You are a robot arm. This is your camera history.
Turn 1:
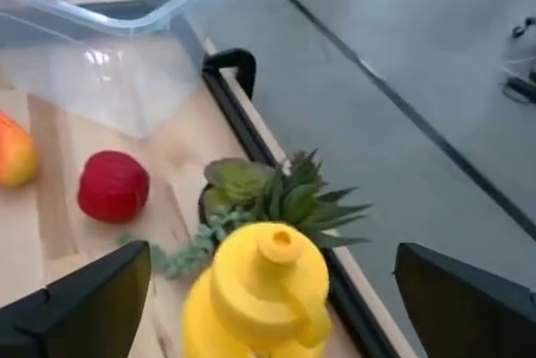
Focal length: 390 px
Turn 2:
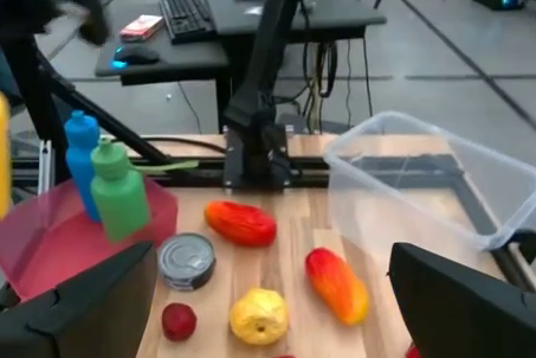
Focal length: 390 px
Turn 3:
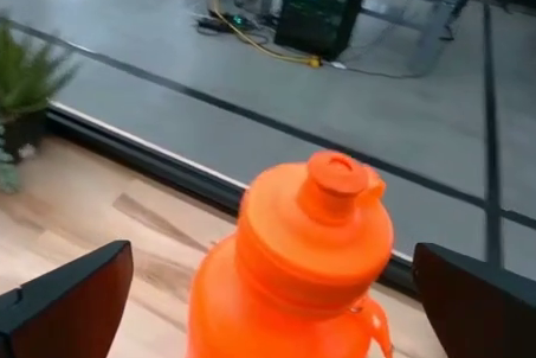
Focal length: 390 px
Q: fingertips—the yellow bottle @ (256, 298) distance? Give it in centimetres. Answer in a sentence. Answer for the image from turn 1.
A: That's about 3.9 centimeters.
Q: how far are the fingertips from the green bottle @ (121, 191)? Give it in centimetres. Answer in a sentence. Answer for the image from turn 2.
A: That's about 44.9 centimeters.
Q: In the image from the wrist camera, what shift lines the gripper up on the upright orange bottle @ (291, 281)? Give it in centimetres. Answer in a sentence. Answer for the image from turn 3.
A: Slide 0.4 centimeters to the right and 0.5 centimeters down.
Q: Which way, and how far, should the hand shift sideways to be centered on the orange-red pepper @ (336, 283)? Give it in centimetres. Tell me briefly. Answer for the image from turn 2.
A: Approximately 12.0 centimeters to the right.
